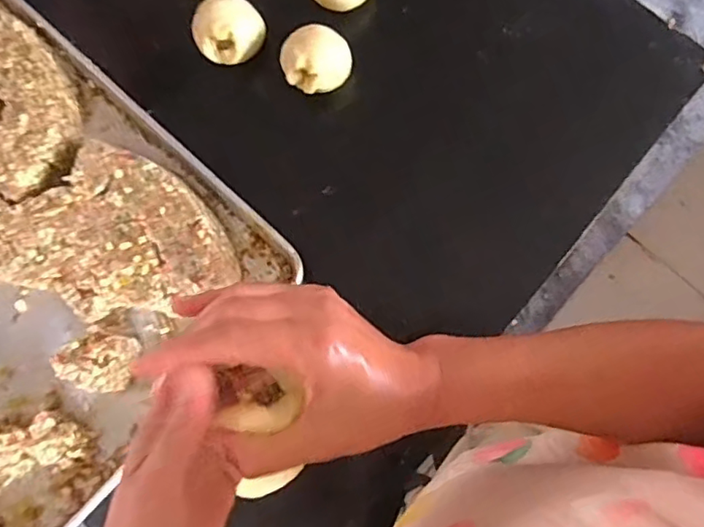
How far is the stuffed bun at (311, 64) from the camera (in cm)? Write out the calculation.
Edge pixels: (279, 60), (353, 60)
True size ≈ 8.4 cm
Size in the image = 353 − 279 = 74 px
Focal length ≈ 560 px
Distance = focal length × true size / size in the image = 560 × 8.4 / 74 = 63.6 cm
